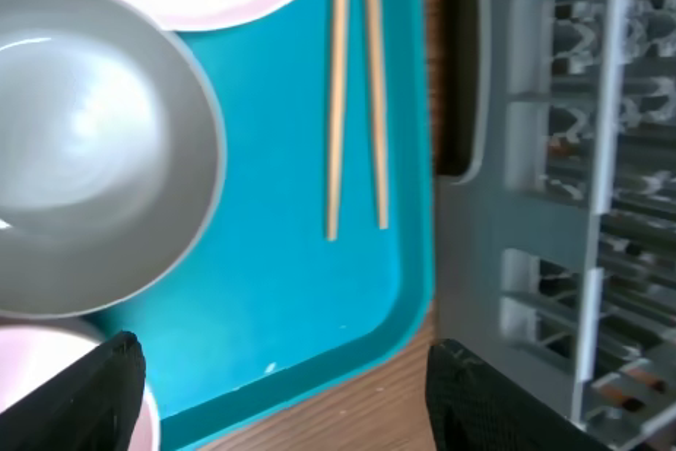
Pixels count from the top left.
What's the z-distance of the grey bowl near [31, 145] from the camera?
a. 0.137 m b. 0.201 m c. 0.093 m d. 0.297 m
-> b. 0.201 m
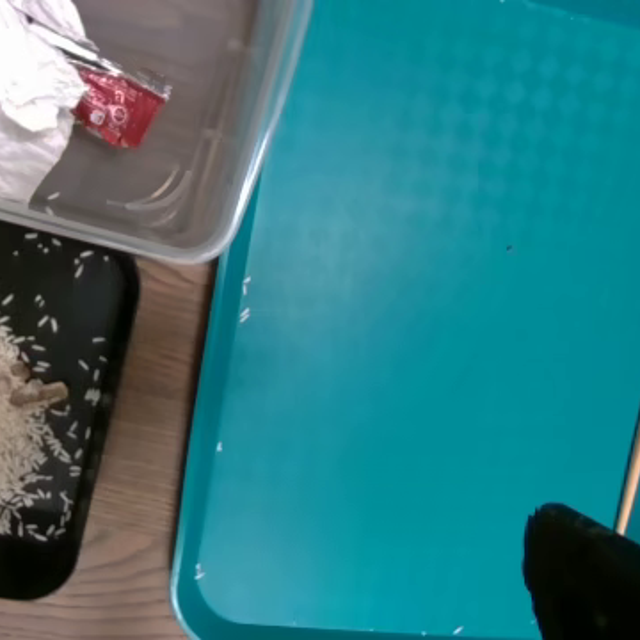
What's the z-distance of the red wrapper from the camera?
a. 0.264 m b. 0.459 m
-> a. 0.264 m
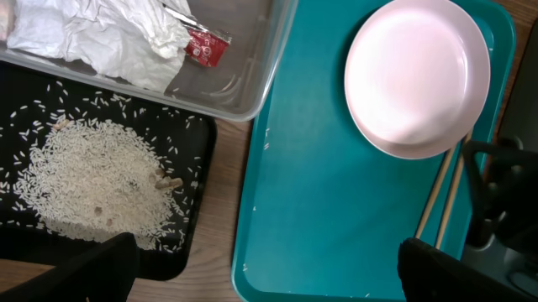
What's the z-distance of the black tray near [193, 209] from the camera?
a. 0.205 m b. 0.085 m c. 0.319 m d. 0.132 m
-> c. 0.319 m
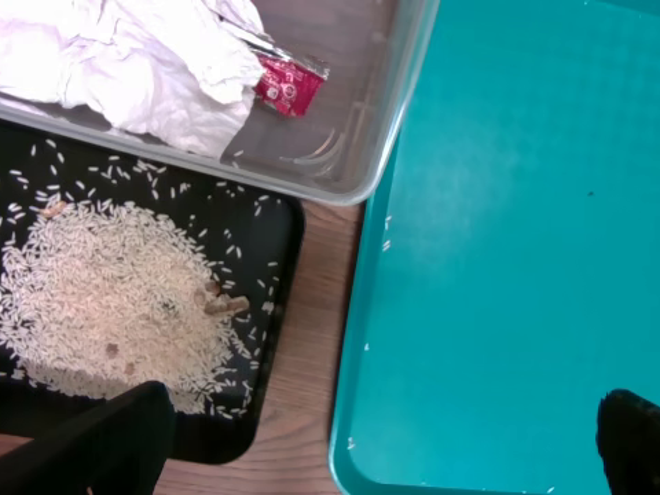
What's the z-distance of the shallow black tray near [266, 330] from the camera?
a. 0.091 m b. 0.138 m c. 0.210 m d. 0.320 m
-> d. 0.320 m
